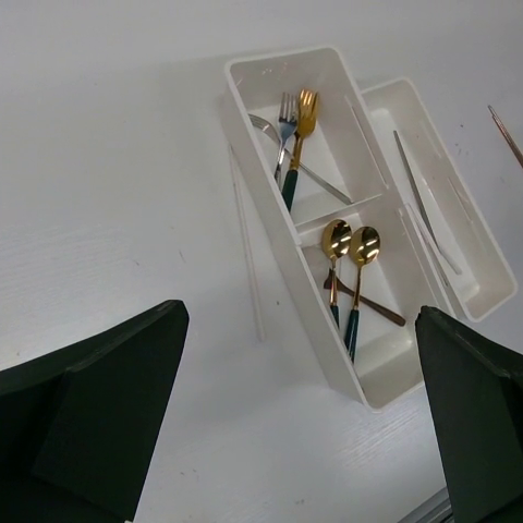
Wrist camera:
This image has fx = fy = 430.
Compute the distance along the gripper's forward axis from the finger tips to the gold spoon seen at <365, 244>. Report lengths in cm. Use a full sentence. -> Counting only the direction the gripper points, the gold spoon seen at <365, 244> is ahead of the jaw tips by 26 cm.
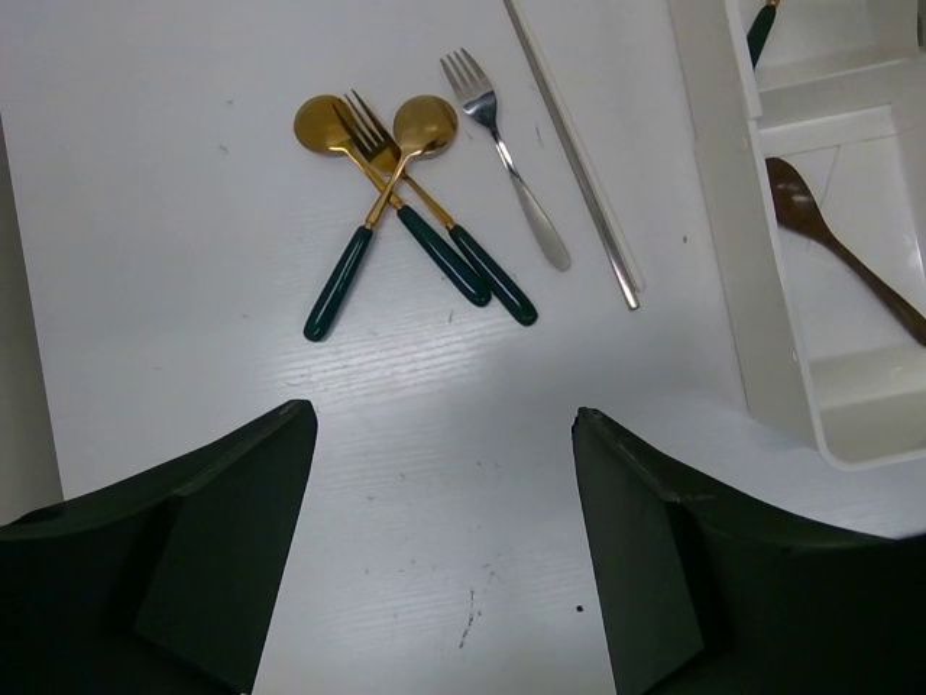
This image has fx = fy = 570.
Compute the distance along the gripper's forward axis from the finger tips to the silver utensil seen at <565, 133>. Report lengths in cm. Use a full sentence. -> Counting only the direction the gripper points, the silver utensil seen at <565, 133> is ahead of the jaw tips by 27 cm.
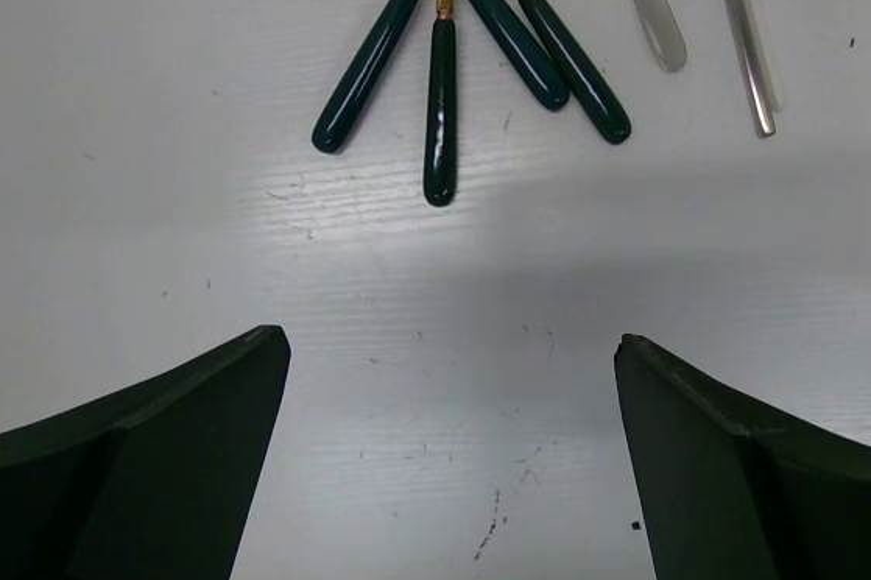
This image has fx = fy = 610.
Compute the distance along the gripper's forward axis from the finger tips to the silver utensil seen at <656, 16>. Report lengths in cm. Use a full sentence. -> Counting only the direction the gripper points, the silver utensil seen at <656, 16> is ahead of the jaw tips by 19 cm.
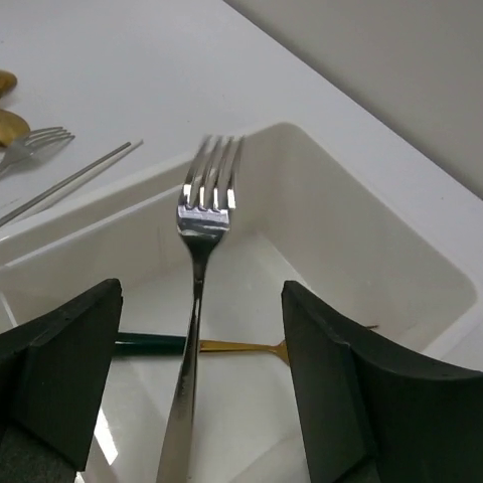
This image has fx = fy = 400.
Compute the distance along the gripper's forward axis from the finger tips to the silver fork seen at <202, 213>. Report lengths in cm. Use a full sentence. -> Counting only the direction the gripper points, the silver fork seen at <202, 213> is ahead of the jaw tips by 4 cm.
